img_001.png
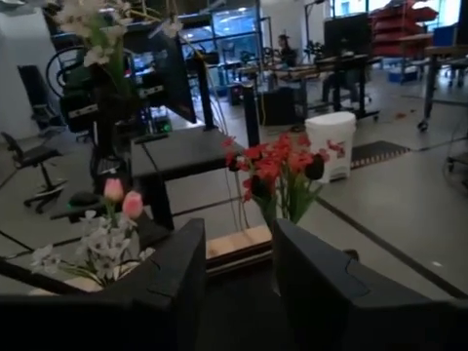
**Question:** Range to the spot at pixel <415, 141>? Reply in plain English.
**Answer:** The depth is 3.88 meters.

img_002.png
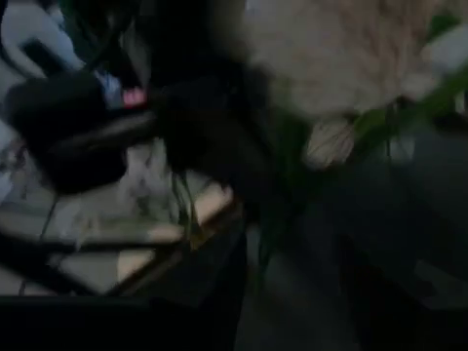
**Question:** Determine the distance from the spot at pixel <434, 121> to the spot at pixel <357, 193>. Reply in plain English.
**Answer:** They're about 0.20 meters apart.

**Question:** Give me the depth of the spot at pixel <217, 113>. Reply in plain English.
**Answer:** Its depth is about 0.16 meters.

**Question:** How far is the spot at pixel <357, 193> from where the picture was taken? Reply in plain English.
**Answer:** 0.52 meters, roughly.

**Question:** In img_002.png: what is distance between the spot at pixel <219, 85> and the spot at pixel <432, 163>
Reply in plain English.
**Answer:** That's roughly 0.46 meters.

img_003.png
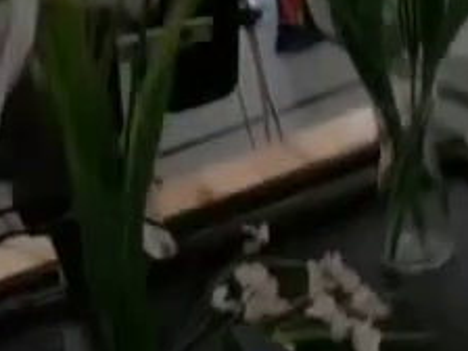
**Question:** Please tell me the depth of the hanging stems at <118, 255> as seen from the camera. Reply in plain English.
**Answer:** About 0.20 meters.

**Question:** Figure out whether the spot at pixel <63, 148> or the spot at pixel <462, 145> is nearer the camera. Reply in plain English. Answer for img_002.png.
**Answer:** The spot at pixel <63, 148> is nearer.

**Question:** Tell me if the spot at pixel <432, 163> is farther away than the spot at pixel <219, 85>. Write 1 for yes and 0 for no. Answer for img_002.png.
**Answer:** 1

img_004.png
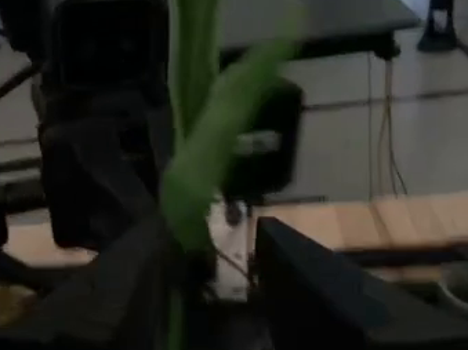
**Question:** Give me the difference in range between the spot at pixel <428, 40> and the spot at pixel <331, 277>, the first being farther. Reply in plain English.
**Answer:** The spot at pixel <428, 40> is farther by 3.11 meters.

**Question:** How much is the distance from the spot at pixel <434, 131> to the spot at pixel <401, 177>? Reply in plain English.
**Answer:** Somewhere around 0.43 meters.

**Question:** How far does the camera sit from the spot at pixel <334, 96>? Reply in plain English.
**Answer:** The depth is 2.79 meters.

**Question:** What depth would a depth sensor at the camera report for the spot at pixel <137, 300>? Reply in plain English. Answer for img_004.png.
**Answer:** Around 0.08 meters.

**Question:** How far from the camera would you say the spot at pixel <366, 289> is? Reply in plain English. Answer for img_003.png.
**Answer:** It's about 0.56 meters away.

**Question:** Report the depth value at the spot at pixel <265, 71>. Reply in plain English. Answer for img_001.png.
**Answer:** It's 5.55 meters away.

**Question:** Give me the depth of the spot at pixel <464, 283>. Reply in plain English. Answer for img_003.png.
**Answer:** Somewhere near 0.56 meters.

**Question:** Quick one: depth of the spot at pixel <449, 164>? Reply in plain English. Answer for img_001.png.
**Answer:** The camera is 3.14 meters from the spot at pixel <449, 164>.

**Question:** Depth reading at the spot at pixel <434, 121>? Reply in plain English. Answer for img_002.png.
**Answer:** 0.54 meters or so.

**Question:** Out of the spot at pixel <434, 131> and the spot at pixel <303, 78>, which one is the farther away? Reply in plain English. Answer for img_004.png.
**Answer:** It's the spot at pixel <303, 78>.

